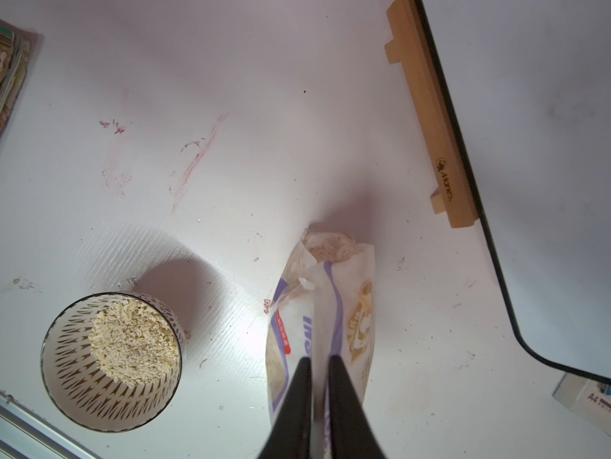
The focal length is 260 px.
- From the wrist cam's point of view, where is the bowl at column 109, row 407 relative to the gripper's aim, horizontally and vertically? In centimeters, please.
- The in-plane displacement between the gripper axis and the bowl at column 109, row 407 amounts to 19.1 centimeters to the left and 15.5 centimeters down.
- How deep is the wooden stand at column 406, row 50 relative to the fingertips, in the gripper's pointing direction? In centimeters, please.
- Ignoring sideways offset, the wooden stand at column 406, row 50 is ahead of the fingertips along the approach axis by 19.7 centimeters.
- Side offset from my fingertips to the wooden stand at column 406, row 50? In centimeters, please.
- The TCP must translate sideways to align with the wooden stand at column 406, row 50, by 7.5 centimeters to the right.
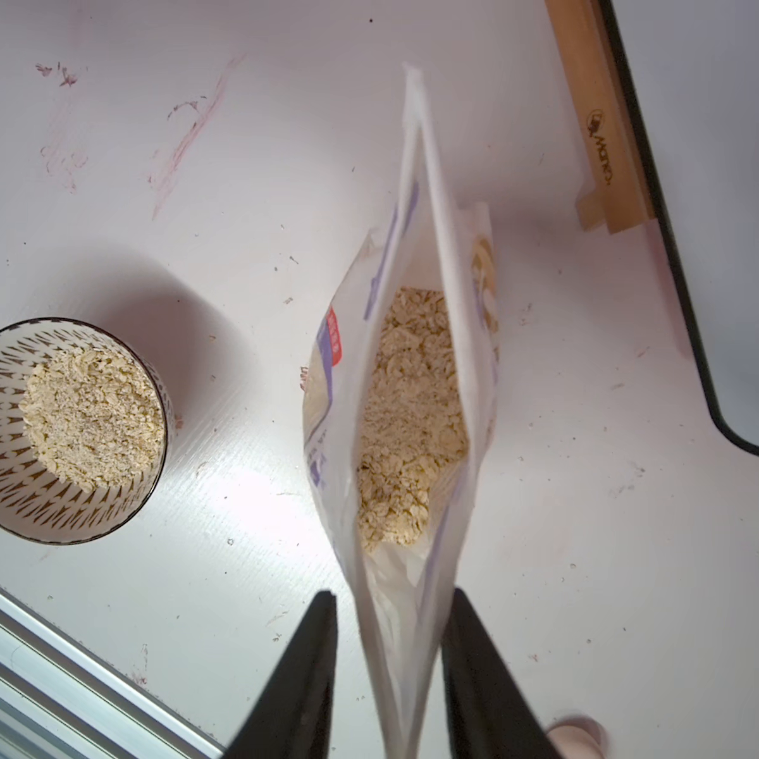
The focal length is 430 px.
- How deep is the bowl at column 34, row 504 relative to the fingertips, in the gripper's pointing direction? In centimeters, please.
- Ignoring sideways offset, the bowl at column 34, row 504 is ahead of the fingertips along the approach axis by 12.3 centimeters.
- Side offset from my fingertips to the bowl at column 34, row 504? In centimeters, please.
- The TCP must translate sideways to align with the bowl at column 34, row 504, by 20.2 centimeters to the left.
